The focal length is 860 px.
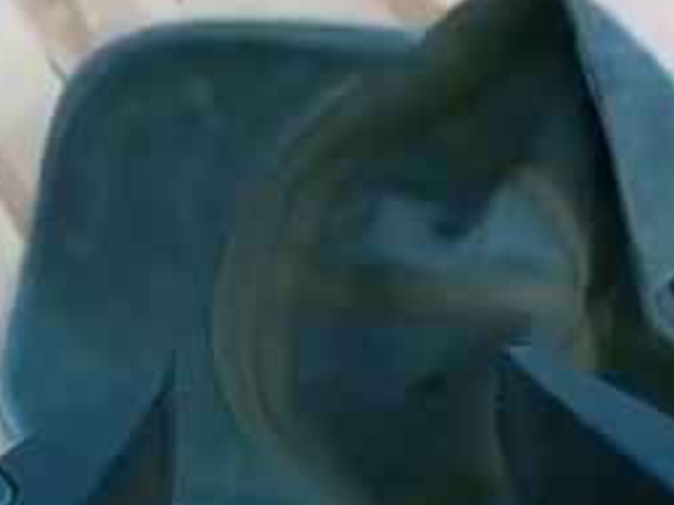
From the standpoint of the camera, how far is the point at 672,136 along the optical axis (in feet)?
0.876

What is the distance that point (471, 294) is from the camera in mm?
254

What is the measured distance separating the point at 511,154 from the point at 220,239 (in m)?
0.100

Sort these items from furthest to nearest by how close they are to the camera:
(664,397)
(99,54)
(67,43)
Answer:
(67,43), (99,54), (664,397)

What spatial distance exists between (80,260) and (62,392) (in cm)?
5.0

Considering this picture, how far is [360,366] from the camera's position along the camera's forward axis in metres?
0.278

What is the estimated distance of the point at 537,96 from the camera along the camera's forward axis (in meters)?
0.281

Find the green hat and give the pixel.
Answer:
(463,281)

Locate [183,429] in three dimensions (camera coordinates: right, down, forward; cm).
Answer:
(-4.9, 5.6, 27.0)

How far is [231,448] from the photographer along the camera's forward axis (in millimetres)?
267

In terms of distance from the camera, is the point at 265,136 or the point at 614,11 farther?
the point at 614,11

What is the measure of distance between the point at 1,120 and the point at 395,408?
7.20 inches

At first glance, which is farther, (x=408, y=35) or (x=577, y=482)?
(x=408, y=35)

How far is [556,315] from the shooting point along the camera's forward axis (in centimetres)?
24.9

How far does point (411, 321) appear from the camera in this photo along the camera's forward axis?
0.265m

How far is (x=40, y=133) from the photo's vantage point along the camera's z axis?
12.55 inches

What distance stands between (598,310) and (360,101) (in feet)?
0.324

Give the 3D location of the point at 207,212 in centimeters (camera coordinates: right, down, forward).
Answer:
(-4.5, -1.4, 29.5)
